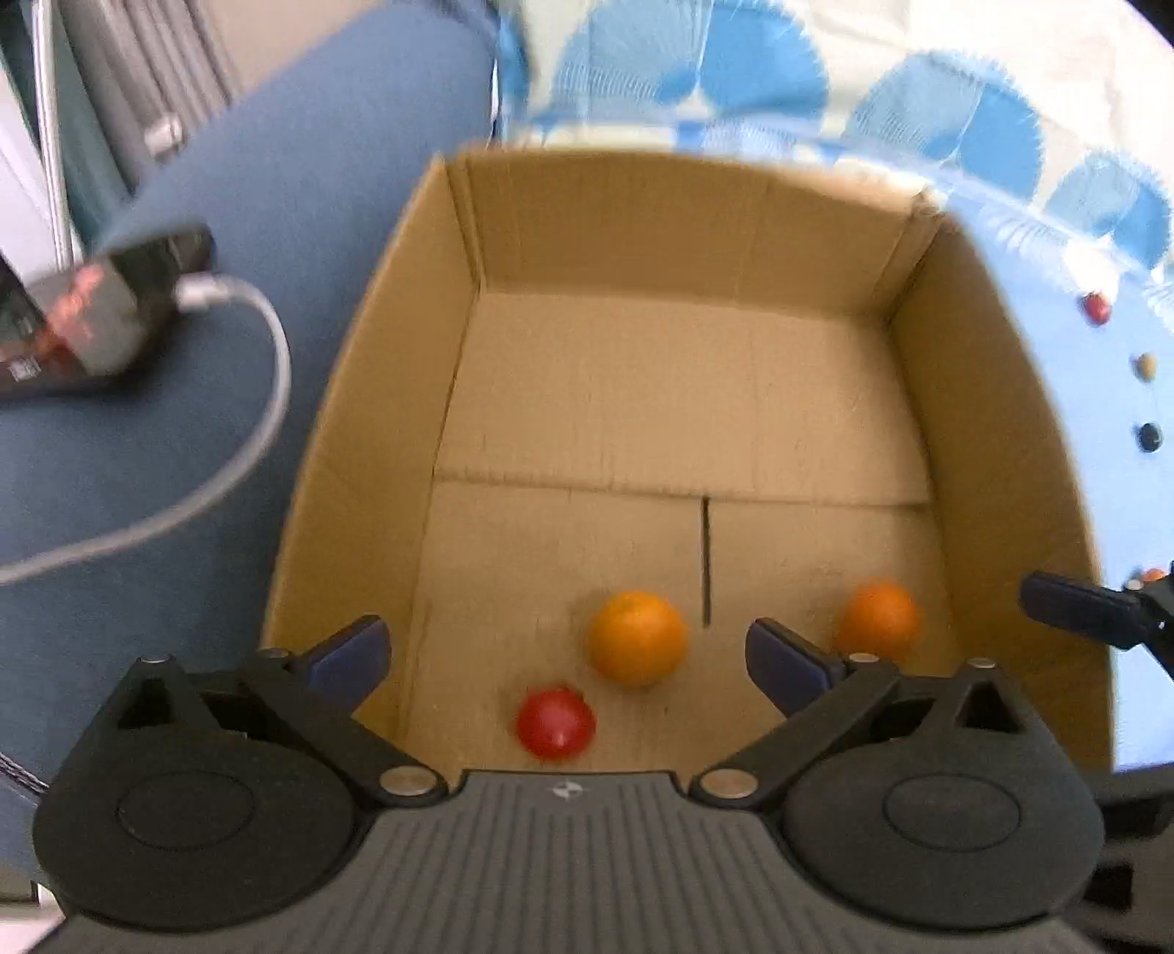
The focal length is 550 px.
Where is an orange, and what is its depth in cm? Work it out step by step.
Location: (637, 637)
Opposite edges: (607, 677), (667, 602)
Apparent size = √((667 - 607)² + (677 - 602)²) = 96 px
True size ≈ 3.9 cm
Distance = focal length · true size / apparent size = 550 · 3.9 / 96 = 22.3 cm
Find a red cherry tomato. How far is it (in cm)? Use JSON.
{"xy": [556, 723], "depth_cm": 19.5}
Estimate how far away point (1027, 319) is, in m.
0.341
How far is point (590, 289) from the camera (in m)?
0.310
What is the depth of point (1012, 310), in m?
0.183
